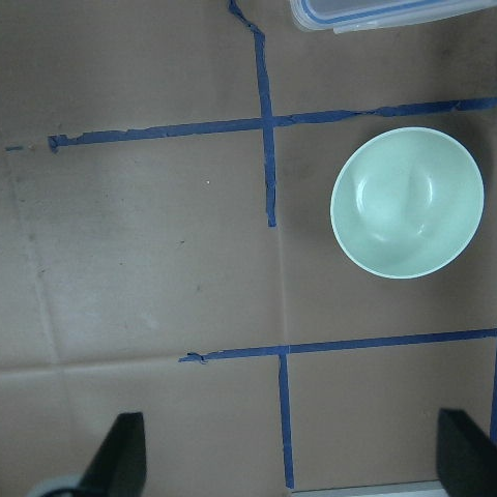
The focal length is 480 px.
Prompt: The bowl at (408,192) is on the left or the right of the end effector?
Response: right

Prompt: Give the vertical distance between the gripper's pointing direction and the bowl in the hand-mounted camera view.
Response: 3.3 inches up

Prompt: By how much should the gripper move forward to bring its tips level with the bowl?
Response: approximately 12.2 inches

